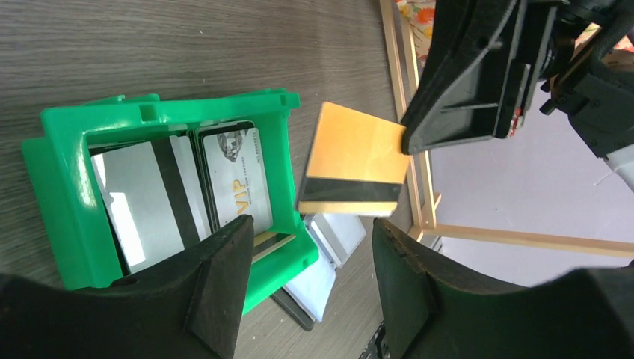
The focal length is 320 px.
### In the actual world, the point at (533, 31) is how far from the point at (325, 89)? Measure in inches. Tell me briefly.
I get 8.7 inches.

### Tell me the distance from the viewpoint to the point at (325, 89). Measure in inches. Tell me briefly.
That's 15.0 inches.

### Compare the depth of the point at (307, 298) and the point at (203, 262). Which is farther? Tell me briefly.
The point at (307, 298) is the farther one.

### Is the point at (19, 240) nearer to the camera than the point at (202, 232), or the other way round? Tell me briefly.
The point at (19, 240) is nearer.

